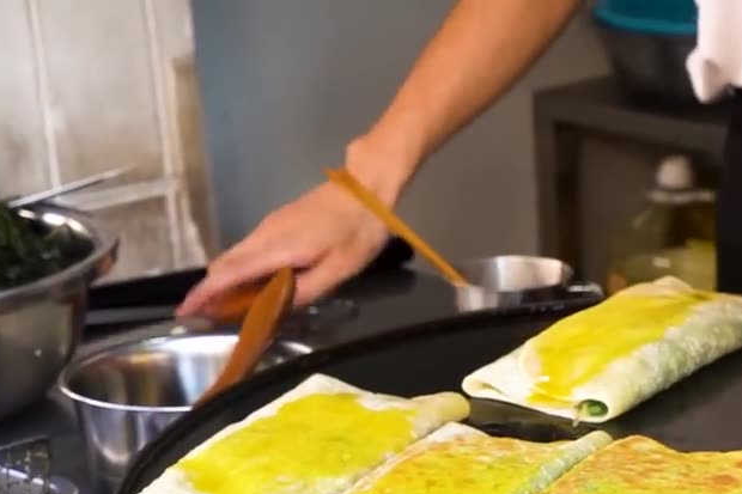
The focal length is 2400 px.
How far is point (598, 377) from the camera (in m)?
1.524
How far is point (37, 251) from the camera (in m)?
1.827
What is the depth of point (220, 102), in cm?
234.2
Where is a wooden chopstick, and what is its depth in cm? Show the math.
Location: (394, 223)
Endpoints: (328, 169), (466, 285)
Size in pixels = √((466 - 328)² + (285 - 169)²) = 180 px
Real size ≈ 13.7 cm
Depth = focal length · real size / size in pixels = 2400 · 13.7 / 180 = 182.7 cm
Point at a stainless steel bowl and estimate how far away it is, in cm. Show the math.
Location: (145, 392)
Endpoints: (80, 430), (300, 343)
Size in pixels = √((300 - 80)² + (430 - 343)²) = 237 px
Real size ≈ 17.2 cm
Depth = focal length · real size / size in pixels = 2400 · 17.2 / 237 = 174.2 cm
